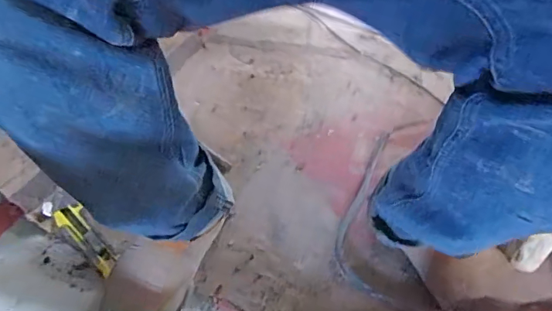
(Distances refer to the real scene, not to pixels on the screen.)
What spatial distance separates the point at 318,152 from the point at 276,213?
0.439ft

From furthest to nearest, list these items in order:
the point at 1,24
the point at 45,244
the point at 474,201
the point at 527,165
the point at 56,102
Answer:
the point at 45,244 > the point at 474,201 > the point at 56,102 > the point at 527,165 > the point at 1,24

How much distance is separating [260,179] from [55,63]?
397 millimetres

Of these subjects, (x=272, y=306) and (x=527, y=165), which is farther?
(x=272, y=306)

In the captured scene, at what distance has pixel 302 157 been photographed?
64.9cm

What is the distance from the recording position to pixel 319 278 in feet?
1.602

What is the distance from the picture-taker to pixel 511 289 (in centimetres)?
43.2

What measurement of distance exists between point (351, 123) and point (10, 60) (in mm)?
545

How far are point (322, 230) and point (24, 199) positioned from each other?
394 mm

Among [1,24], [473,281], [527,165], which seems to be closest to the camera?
[1,24]

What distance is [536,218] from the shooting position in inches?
10.35

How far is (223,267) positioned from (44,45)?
33.8cm

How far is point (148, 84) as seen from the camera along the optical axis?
0.304 m

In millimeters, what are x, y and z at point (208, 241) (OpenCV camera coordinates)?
(-77, 98, 496)

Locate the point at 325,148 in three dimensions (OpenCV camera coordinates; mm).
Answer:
(75, -11, 663)

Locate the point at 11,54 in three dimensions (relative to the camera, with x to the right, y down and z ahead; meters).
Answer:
(-0.135, -0.052, 0.222)

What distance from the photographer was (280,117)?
72.5 cm

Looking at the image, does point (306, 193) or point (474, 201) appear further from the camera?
point (306, 193)

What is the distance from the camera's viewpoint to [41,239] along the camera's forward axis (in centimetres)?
54.7

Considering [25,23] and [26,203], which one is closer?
[25,23]

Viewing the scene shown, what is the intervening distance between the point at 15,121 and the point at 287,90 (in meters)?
0.563

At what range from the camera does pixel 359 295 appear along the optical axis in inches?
18.47

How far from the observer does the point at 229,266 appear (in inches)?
19.92
